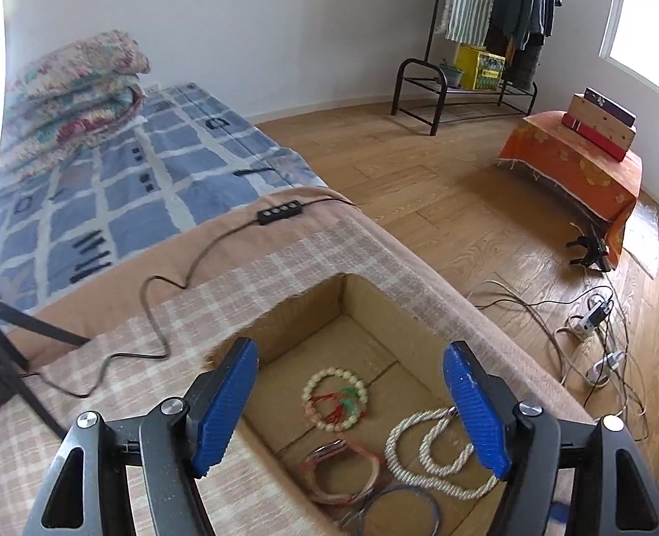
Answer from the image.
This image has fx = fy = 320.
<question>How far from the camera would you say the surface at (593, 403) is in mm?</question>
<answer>554</answer>
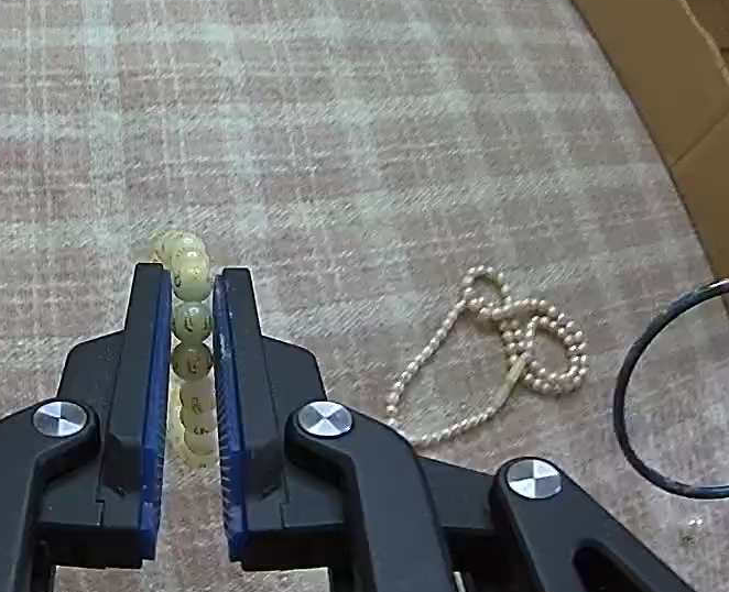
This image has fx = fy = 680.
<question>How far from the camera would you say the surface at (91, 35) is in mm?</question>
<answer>224</answer>
